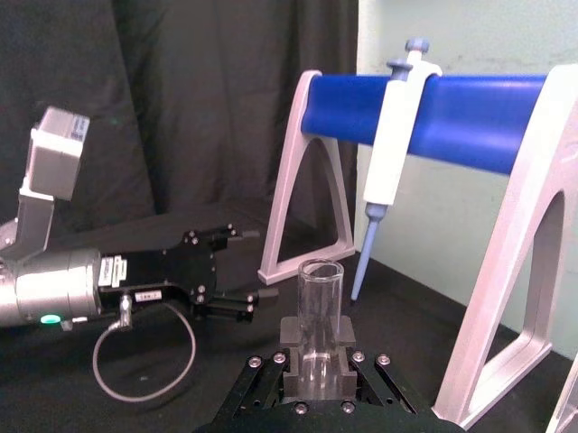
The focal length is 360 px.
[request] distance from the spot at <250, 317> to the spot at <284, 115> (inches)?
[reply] 22 inches.
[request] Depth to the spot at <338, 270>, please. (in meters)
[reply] 0.14 meters.
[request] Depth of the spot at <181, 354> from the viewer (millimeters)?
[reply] 376 millimeters.
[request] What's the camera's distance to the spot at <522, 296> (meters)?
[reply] 0.70 meters.
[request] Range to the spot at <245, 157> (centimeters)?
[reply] 78 centimeters.
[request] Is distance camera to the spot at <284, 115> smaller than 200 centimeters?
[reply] Yes.
